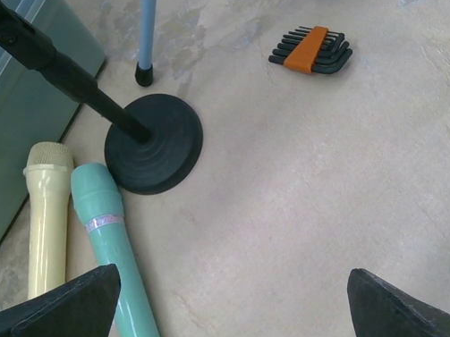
Which direction, left or right, would a camera pan that heads toward the round-base mic holder seen at (150, 164)?
left
Measuring sideways from the round-base mic holder seen at (150, 164), which edge of the frame, left or right, could a ruler reach in the shortest distance?
left
Would a gripper entering from the right border of the photo reach the tan microphone seen at (47, 169) sooner than one entering from the left border?
no
